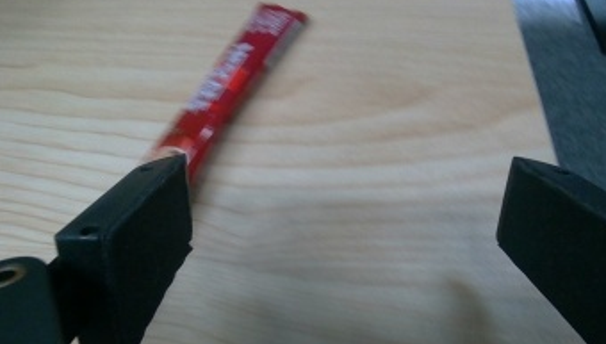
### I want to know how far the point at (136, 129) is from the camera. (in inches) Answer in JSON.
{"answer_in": 6.2}

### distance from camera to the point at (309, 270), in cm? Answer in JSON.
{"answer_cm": 11.8}

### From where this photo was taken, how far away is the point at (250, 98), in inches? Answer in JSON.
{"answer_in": 6.3}

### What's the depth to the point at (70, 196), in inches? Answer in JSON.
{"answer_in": 5.5}

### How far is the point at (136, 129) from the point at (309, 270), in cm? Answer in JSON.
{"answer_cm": 9.2}

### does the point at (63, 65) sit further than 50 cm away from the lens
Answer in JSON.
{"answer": false}

